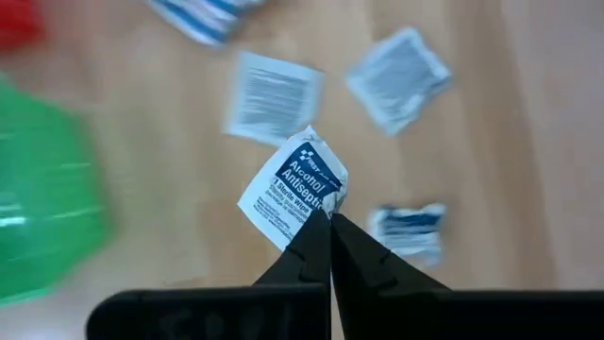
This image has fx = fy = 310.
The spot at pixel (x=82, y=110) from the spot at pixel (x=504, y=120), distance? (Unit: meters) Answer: ~0.269m
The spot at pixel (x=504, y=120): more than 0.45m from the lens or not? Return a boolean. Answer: False
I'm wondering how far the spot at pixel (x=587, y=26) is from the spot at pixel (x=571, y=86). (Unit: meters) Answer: ~0.035m
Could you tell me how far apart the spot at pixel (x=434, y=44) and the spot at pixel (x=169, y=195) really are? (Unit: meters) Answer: ~0.193m
